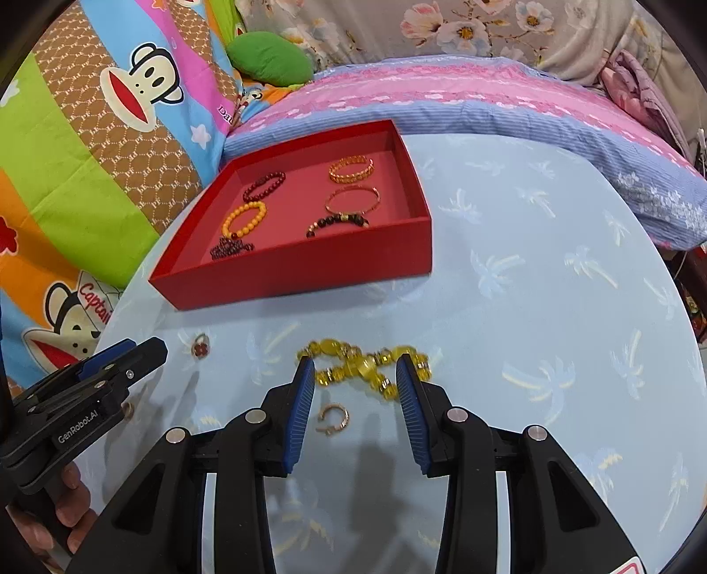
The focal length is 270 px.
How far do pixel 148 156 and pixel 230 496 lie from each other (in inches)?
19.70

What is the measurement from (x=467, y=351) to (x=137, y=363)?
19.7cm

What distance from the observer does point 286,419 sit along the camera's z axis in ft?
0.26

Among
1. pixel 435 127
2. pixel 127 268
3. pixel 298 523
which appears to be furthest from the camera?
pixel 435 127

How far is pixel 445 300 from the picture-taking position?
179mm

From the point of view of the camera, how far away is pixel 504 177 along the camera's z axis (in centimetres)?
25.2

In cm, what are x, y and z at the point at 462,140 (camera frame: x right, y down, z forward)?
(15.5, -22.7, 32.7)

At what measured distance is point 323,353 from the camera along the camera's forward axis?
0.576ft

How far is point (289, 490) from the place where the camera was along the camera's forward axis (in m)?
0.12

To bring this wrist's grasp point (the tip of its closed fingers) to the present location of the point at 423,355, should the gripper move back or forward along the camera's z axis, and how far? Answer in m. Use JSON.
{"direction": "forward", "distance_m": 0.027}

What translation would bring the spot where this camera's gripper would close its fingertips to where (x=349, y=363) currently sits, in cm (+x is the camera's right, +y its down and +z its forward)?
(-0.4, 0.3, 3.0)

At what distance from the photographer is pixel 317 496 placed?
121 millimetres

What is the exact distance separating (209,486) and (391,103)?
1.863 ft

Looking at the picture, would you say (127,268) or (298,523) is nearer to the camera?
(298,523)

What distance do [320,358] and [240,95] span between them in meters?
0.77

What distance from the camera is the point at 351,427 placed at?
143mm

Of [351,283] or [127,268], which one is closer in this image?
[351,283]

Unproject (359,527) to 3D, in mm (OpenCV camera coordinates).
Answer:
(3, 121, 106)

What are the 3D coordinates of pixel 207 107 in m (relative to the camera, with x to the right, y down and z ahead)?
(-0.320, -0.413, 0.423)

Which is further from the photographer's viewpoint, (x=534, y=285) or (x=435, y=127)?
(x=435, y=127)

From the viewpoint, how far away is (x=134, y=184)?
30.4 centimetres

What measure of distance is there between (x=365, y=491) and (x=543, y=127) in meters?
0.53

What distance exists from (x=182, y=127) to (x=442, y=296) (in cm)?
52.7

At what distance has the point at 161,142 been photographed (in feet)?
1.08

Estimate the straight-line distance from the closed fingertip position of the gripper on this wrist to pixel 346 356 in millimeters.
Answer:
34

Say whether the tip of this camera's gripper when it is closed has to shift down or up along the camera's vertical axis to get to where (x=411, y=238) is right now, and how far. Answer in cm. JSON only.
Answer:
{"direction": "up", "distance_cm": 7.3}

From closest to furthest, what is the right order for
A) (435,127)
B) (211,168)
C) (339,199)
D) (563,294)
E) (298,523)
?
(298,523)
(563,294)
(339,199)
(435,127)
(211,168)
